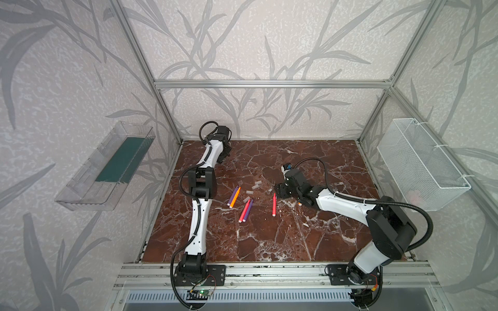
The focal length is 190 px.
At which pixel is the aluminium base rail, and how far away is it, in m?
(132, 275), 0.766 m
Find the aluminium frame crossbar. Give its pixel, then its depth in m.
(380, 84), 0.969 m
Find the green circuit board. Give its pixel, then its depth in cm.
(205, 292), 71.1 cm
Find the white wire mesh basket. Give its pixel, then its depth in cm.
(429, 176), 62.5 cm
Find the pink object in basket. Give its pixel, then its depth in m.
(415, 200), 0.736 m
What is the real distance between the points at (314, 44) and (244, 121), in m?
0.552
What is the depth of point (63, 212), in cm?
55.1
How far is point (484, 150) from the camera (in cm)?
58.9
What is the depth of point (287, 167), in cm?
81.2
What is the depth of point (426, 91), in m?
0.796
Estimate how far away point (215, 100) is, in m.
1.062
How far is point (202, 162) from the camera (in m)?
0.733
